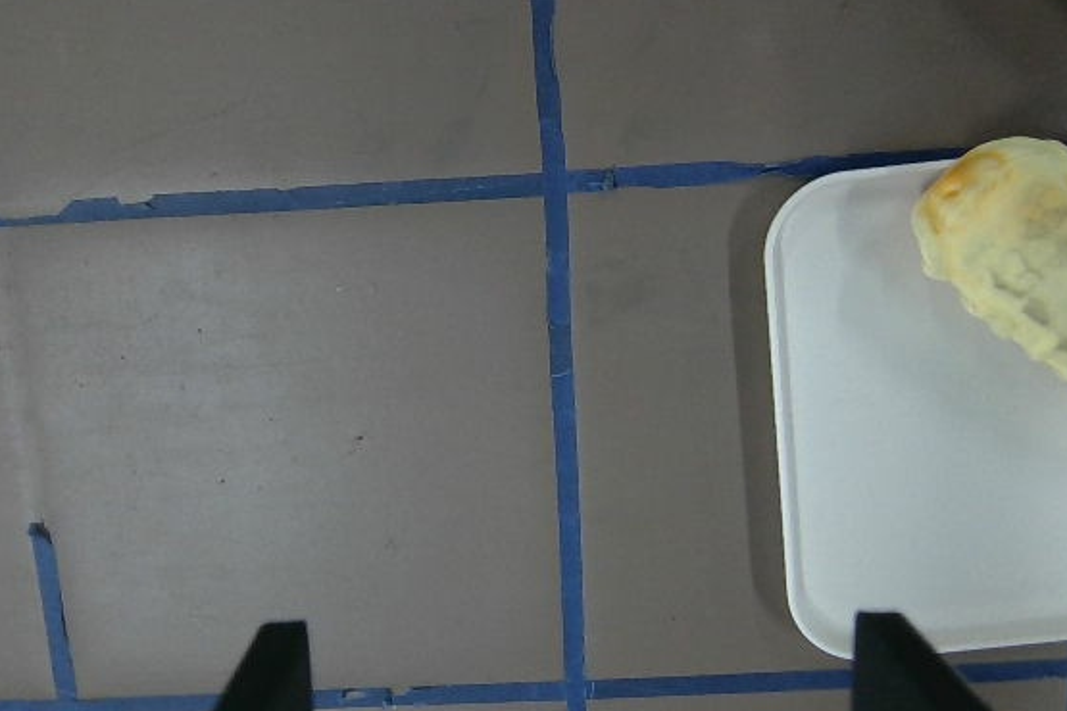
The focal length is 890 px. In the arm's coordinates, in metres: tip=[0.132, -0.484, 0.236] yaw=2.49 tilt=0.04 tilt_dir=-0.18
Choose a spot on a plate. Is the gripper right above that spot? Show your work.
Plate: pixel (952, 475)
Going straight down, the gripper lands at: (556, 384)
Gap right in the picture ≈ 0.178 m
Gap up in the picture ≈ -0.043 m
Picture right, in the arm's axes = (cos(yaw), sin(yaw)) = (cos(2.49), sin(2.49)) = (-0.795, 0.606)
Picture up, in the arm's axes = (-sin(yaw), cos(yaw)) = (-0.606, -0.795)
Move = gap right · picture right + gap up · picture up = 0.178 · (-0.795, 0.606) + (-0.043) · (-0.606, -0.795) = (-0.115, 0.142) m
New position = tip + move = (0.132, -0.484) + (-0.115, 0.142) = (0.017, -0.342) m
Length of the move = √((-0.115)² + 0.142²) = 0.183 m
Lined up (within 0.02 m)? 0.183 ≥ 0.02, so no
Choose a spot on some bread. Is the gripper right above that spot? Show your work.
Bread: pixel (1019, 227)
Going straight down, the gripper lands at: (556, 384)
Gap right in the picture ≈ 0.176 m
Gap up in the picture ≈ 0.069 m
Picture right, in the arm's axes = (cos(yaw), sin(yaw)) = (cos(2.49), sin(2.49)) = (-0.795, 0.606)
Picture up, in the arm's axes = (-sin(yaw), cos(yaw)) = (-0.606, -0.795)
Move = gap right · picture right + gap up · picture up = 0.176 · (-0.795, 0.606) + 0.069 · (-0.606, -0.795) = (-0.182, 0.052) m
New position = tip + move = (0.132, -0.484) + (-0.182, 0.052) = (-0.050, -0.432) m
Length of the move = √((-0.182)² + 0.052²) = 0.189 m
Lined up (within 0.02 m)? 0.189 ≥ 0.02, so no
